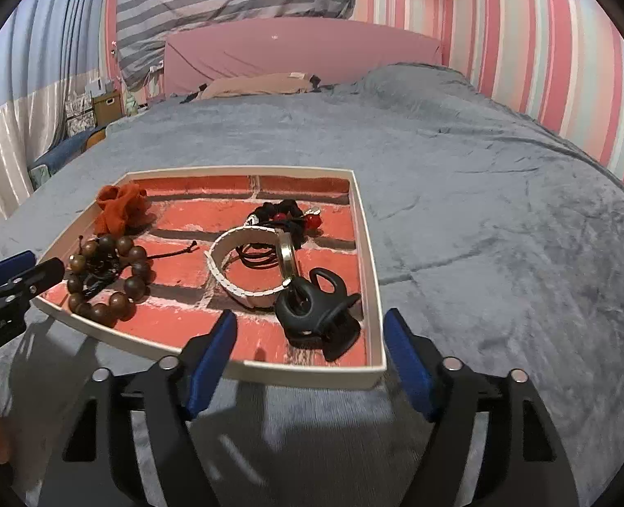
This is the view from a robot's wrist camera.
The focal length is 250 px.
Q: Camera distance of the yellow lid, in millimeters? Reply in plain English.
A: I can't tell, because I don't see any yellow lid.
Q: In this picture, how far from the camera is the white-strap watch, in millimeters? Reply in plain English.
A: Around 207mm.
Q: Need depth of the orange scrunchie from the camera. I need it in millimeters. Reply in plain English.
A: The depth is 203mm.
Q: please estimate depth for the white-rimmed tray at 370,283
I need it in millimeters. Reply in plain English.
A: 169mm or so.
